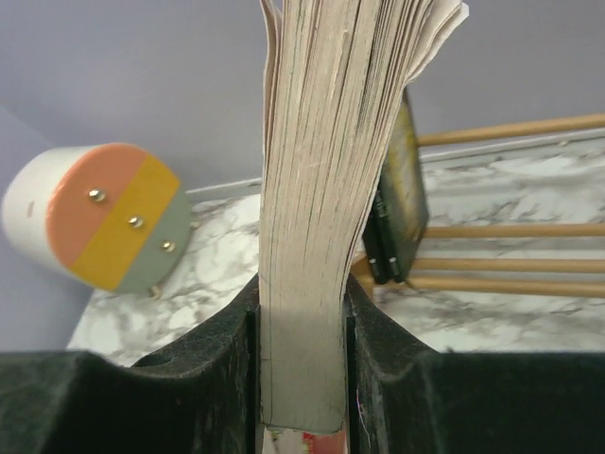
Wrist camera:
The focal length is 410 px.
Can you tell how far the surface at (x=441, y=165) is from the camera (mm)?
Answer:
625 millimeters
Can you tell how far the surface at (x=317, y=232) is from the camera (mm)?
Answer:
112 millimeters
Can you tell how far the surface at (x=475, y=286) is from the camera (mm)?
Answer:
410 millimeters
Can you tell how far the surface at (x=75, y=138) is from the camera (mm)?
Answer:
828 millimeters
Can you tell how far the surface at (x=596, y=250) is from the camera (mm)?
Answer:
456 millimeters
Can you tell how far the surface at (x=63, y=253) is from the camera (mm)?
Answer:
603 millimeters
